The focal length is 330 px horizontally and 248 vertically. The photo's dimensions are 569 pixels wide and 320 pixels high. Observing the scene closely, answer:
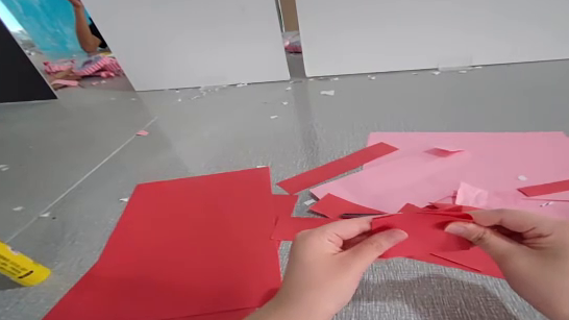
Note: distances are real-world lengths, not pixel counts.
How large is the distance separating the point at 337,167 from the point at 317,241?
0.981 ft

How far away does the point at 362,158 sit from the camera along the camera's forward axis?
1.694 feet

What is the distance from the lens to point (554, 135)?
0.492 metres

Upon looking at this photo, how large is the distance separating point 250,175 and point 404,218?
1.055 ft

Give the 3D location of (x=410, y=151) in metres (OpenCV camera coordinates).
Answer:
(0.198, -0.016, 0.508)

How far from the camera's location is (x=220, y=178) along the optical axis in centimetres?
51.4

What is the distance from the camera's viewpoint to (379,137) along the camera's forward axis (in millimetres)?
570

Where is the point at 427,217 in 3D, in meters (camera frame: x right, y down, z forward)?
(0.104, 0.054, 0.222)

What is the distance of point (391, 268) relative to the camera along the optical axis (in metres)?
0.301

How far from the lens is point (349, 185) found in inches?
17.50

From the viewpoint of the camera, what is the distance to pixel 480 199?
1.233 ft

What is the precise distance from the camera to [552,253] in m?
0.175

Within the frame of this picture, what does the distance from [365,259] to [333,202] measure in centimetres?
20.5

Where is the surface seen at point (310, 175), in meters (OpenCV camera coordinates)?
(0.040, 0.032, 0.491)

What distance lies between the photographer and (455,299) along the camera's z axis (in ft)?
0.845
